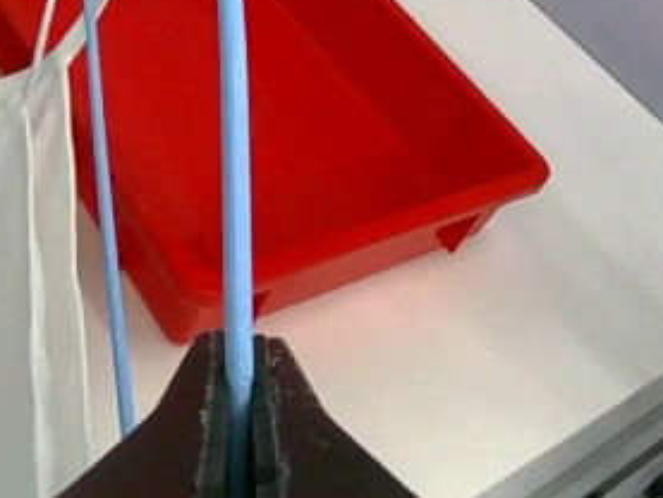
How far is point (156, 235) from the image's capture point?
0.485 m

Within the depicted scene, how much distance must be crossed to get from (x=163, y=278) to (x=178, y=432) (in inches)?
16.11

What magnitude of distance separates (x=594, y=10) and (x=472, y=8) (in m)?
0.165

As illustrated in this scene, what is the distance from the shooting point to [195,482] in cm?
8.3

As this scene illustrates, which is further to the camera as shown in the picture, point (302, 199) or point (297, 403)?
point (302, 199)

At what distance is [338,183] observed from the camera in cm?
66.3

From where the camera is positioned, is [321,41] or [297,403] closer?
[297,403]

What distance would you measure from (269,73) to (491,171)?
0.187m

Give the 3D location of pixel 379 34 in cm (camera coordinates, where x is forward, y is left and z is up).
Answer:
(71.2, -3.5, 16.4)

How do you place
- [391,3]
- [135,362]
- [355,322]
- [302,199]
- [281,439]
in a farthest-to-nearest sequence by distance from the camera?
[391,3], [302,199], [355,322], [135,362], [281,439]

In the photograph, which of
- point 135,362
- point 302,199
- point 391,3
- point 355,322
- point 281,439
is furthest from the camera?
point 391,3

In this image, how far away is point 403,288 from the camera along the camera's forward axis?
0.626 metres

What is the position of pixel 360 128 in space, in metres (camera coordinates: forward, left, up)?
(0.711, -0.021, 0.092)

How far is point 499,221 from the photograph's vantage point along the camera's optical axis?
0.707 meters

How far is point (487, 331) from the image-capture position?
0.631 m

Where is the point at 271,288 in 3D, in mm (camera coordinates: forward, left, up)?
(516, 34, -21)

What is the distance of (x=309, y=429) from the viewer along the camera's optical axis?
0.097 metres

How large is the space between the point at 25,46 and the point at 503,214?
14.52 inches

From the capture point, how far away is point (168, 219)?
0.586m

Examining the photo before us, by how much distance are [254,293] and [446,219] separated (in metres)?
0.147

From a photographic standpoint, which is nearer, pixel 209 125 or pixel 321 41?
pixel 209 125

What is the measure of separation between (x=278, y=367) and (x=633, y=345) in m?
0.598

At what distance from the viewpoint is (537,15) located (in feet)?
3.037
